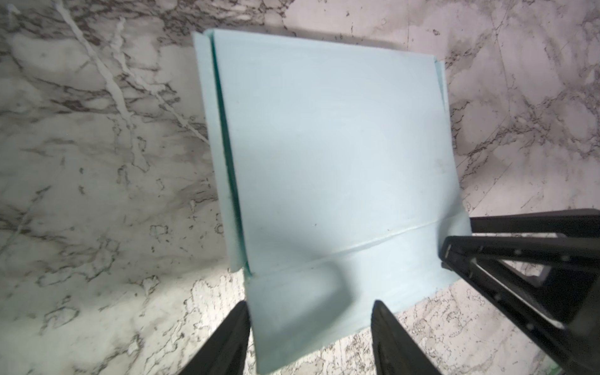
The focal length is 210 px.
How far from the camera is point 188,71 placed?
13.1 cm

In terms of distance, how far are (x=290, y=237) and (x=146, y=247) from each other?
0.088 metres

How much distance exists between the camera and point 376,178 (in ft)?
0.374

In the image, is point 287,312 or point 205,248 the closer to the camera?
point 287,312

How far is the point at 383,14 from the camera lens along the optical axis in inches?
7.06

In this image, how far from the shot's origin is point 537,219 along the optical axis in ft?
0.405

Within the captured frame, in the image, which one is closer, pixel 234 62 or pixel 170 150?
pixel 234 62

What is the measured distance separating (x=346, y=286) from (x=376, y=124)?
8.3 cm

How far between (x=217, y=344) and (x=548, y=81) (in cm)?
45.7

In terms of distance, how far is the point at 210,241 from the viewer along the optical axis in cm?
13.4

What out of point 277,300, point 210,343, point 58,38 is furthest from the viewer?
point 58,38

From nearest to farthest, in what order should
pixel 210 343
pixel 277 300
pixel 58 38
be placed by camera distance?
pixel 210 343, pixel 277 300, pixel 58 38

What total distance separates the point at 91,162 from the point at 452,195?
210mm

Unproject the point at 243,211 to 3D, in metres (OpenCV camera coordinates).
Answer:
(-0.023, 0.010, 0.090)

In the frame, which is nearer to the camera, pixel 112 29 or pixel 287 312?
pixel 287 312

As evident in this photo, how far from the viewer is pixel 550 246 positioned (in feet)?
0.299

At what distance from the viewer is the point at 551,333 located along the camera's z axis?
0.092 metres

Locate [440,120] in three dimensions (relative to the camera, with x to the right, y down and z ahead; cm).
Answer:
(9.4, -4.1, 13.7)

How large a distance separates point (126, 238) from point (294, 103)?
0.375ft

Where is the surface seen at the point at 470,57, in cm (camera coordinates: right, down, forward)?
(18.0, -12.9, 21.8)

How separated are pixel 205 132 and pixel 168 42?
50mm

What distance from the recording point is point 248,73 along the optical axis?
0.319 feet

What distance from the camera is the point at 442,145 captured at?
0.136 meters
